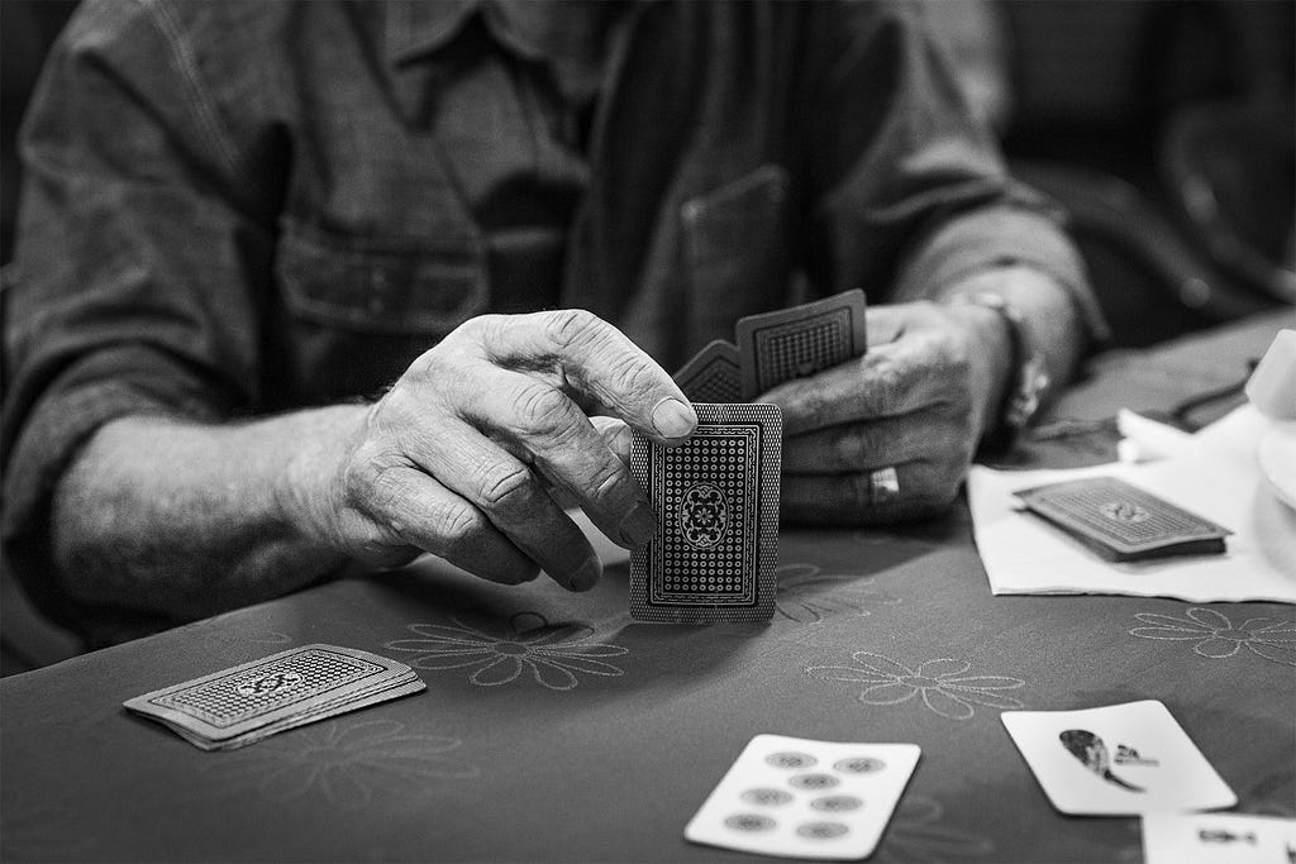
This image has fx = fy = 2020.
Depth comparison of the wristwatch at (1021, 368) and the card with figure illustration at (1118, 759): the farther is the wristwatch.
